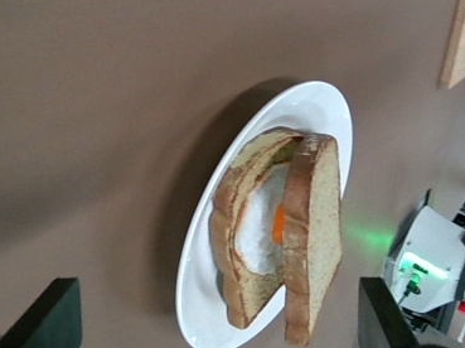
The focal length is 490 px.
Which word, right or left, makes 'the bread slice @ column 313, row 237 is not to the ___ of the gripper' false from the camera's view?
right
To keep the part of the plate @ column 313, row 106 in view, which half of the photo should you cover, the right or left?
left
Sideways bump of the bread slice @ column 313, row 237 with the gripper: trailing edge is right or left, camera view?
left
